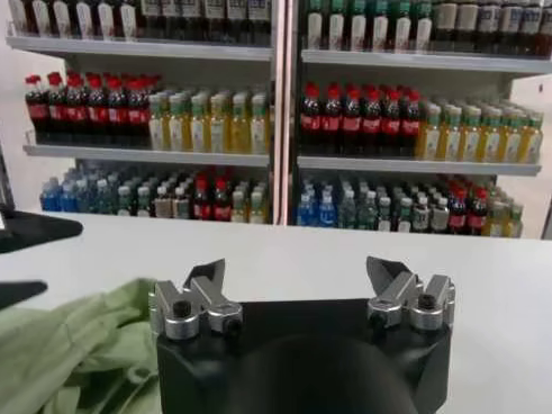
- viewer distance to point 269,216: 1433 mm
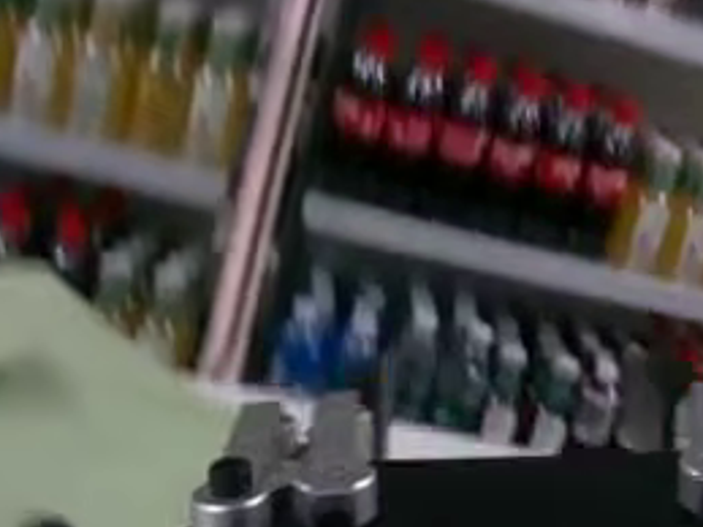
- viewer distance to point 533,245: 1247 mm
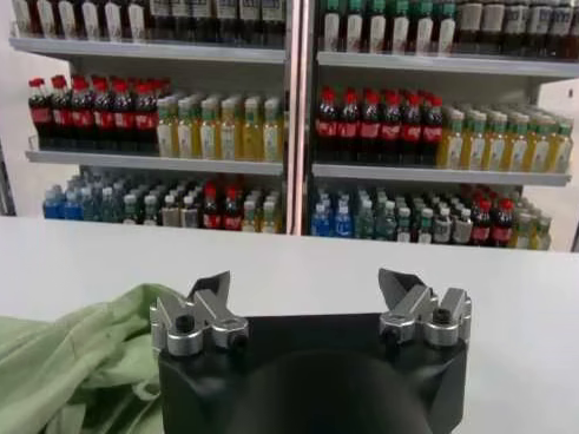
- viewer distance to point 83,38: 1346 mm
